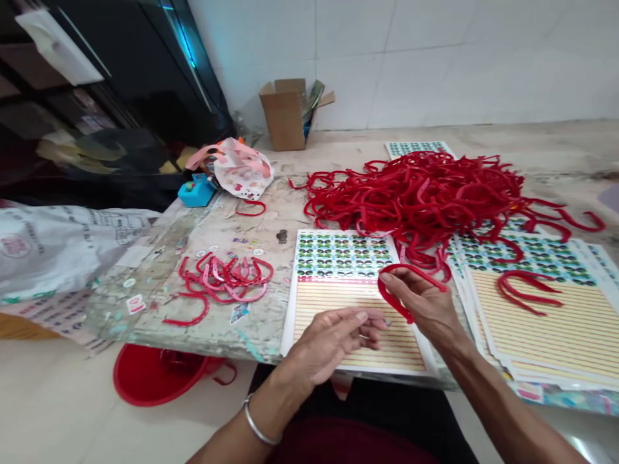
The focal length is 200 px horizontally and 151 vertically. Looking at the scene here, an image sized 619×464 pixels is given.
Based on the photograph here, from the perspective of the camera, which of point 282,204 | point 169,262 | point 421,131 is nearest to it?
point 169,262

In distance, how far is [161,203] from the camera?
868mm

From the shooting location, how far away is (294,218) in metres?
0.57

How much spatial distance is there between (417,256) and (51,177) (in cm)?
165.1

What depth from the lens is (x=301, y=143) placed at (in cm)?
85.7

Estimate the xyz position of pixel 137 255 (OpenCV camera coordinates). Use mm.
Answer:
(-451, 83, 491)

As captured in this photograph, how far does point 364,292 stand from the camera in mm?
394

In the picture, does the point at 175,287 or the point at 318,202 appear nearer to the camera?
the point at 175,287

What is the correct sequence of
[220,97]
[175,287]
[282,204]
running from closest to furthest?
[175,287], [282,204], [220,97]

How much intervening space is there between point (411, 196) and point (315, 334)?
15.80 inches

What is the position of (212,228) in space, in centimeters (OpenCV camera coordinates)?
(-27.7, -1.3, 55.2)

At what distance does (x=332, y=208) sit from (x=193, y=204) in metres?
0.43

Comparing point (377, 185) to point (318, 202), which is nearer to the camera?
point (377, 185)

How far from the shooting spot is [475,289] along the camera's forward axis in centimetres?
41.7

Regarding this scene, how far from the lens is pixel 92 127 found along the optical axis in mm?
2507

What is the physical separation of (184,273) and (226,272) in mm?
109

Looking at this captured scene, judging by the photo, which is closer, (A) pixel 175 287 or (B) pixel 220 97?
(A) pixel 175 287

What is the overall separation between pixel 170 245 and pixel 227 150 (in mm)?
429

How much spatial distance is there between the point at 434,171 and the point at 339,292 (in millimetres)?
470

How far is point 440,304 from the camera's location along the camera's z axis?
26.1 centimetres

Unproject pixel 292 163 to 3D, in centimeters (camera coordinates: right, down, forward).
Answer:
(-7.3, -37.4, 81.9)

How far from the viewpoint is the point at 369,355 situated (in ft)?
1.06

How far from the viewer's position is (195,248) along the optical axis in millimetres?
499
